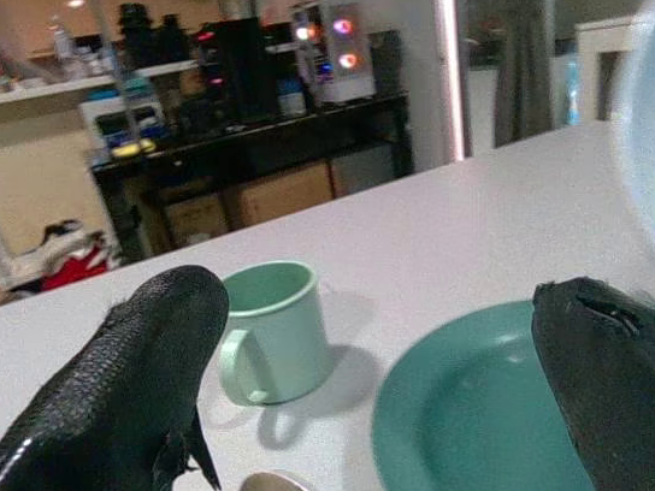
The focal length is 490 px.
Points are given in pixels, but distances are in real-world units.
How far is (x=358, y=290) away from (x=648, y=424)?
15.86 inches

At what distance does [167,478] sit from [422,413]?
22.3 centimetres

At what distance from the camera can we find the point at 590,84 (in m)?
1.23

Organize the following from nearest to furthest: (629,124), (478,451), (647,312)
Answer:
(647,312)
(629,124)
(478,451)

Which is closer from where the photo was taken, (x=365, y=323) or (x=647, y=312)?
(x=647, y=312)

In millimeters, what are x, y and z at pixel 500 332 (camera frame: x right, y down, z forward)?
(113, 58, 320)

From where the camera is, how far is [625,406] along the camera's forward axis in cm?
7.2

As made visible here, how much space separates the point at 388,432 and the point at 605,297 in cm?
20.0

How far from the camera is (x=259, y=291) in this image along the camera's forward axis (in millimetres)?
371

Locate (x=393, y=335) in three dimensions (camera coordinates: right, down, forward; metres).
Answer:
(0.051, 0.071, 0.386)

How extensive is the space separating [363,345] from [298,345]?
0.08m

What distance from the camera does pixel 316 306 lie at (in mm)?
331

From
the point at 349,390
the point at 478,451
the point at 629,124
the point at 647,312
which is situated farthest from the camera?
the point at 349,390

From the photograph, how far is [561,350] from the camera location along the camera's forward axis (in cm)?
8.5

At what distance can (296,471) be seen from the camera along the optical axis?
0.893 ft

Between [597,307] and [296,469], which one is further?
[296,469]

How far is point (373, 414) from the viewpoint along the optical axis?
0.26 metres

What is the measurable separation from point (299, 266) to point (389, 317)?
10.1 centimetres

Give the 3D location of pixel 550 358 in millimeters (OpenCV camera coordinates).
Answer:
(41, 21, 90)

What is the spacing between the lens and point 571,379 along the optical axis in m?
0.08

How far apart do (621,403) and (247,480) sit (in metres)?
0.23

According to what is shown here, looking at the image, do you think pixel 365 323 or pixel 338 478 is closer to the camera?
pixel 338 478

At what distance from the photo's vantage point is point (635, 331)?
0.229 feet
